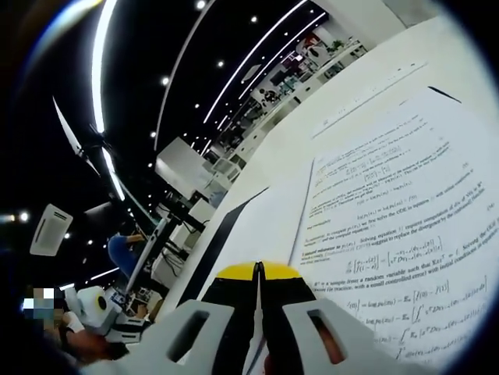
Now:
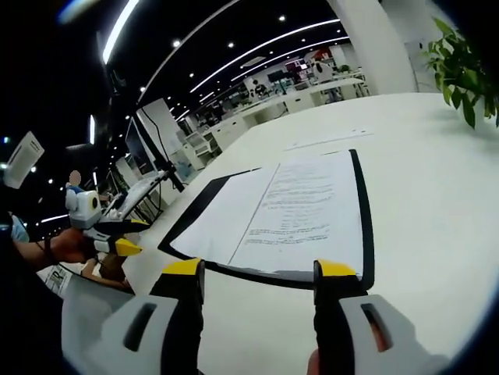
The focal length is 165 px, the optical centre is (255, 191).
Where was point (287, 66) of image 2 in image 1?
[284, 64]
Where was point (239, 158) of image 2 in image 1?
[258, 172]
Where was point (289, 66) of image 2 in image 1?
[285, 62]
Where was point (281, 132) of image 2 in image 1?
[303, 118]
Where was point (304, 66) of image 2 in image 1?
[299, 57]
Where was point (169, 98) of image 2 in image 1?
[185, 134]
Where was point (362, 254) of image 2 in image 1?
out of view
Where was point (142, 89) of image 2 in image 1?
[153, 134]
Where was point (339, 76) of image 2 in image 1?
[336, 54]
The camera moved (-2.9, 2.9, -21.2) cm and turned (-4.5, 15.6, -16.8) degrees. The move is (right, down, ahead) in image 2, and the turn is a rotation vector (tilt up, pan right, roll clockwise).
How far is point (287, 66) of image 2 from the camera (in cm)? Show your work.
Same point in image 1: (284, 64)
Lens distortion: too large to triangulate
Estimated depth ≈ 378.7 cm
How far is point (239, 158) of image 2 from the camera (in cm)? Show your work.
Same point in image 1: (258, 172)
Lens distortion: small
Corrected for the turn = (258, 172) rotated by (4.5, -15.6, 16.8) degrees = (220, 153)
Shift in x = 220 − 239 = -19 px
Pixels from centre = 220 − 255 = -35 px
Depth = (focal length × move right − pixels from centre × move ahead) / shift = (165 × (-2.9) − (-35) × (-21.2)) / (-19) = (-478.5 − 742) / (-19) = -1220.5 / (-19) = 64.2 cm
